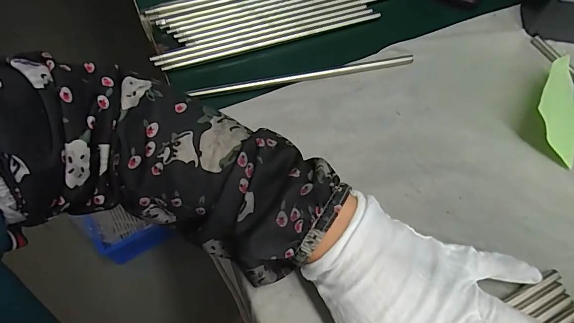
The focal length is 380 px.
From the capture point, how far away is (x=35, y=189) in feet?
0.68

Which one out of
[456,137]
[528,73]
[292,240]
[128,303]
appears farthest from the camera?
[128,303]

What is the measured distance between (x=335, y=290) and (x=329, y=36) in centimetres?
26.9

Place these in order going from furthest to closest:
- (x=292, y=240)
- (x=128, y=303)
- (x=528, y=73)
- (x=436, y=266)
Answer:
(x=128, y=303)
(x=528, y=73)
(x=436, y=266)
(x=292, y=240)

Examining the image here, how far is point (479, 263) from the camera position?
0.839 feet

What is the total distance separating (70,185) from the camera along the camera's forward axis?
0.22 m

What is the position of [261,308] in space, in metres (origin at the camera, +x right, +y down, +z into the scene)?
(-0.017, 0.098, 0.254)

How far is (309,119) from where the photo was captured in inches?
13.24

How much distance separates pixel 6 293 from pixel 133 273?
0.93m

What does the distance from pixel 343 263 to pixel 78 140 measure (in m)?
0.16

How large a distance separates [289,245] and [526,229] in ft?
0.63

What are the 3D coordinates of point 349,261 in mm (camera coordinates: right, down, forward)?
(36, 57, 219)

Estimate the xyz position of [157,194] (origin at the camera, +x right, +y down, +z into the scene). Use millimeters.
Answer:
(-80, 20, 235)

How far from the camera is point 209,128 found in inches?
9.07

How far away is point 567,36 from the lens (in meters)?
0.40

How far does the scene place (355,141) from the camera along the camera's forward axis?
32.3 centimetres

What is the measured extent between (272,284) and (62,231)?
922mm

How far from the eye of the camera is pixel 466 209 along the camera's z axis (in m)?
0.30

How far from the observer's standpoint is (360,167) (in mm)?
310

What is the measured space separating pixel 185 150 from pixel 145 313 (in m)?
0.99

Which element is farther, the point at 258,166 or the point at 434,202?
the point at 434,202

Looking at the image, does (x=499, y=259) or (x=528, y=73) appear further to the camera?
(x=528, y=73)

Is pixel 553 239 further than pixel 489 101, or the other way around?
pixel 489 101
